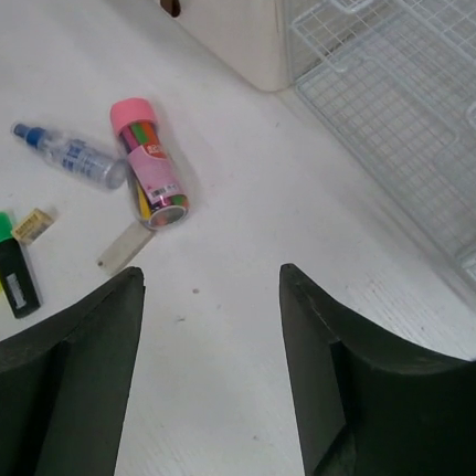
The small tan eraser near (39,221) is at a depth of 40.4 centimetres.
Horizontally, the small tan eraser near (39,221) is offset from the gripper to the left.
